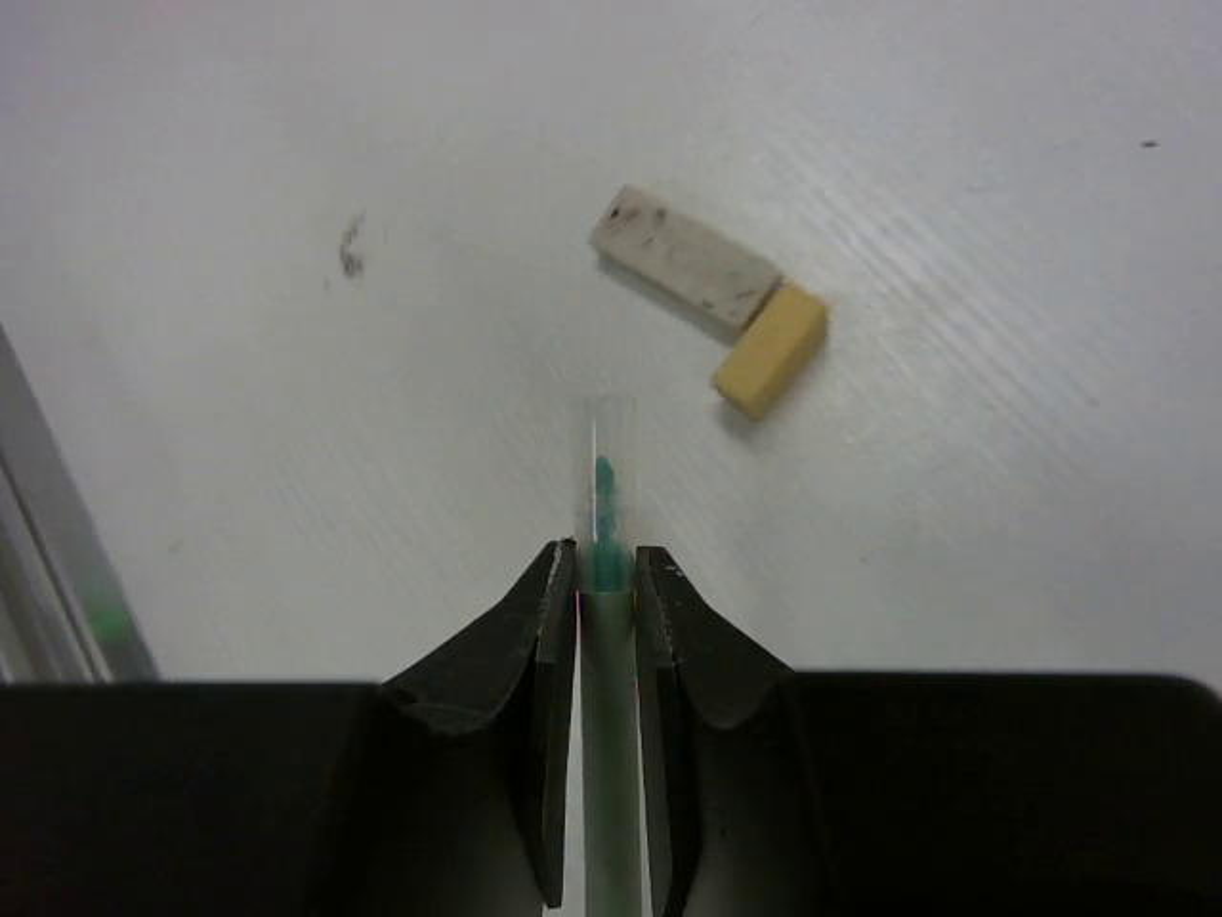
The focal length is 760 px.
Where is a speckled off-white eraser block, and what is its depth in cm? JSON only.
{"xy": [652, 239], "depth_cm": 21.1}
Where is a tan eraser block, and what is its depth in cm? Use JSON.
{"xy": [787, 333], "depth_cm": 18.6}
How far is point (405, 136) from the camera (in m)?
0.256
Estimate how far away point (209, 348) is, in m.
0.269
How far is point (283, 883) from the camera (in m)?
0.029
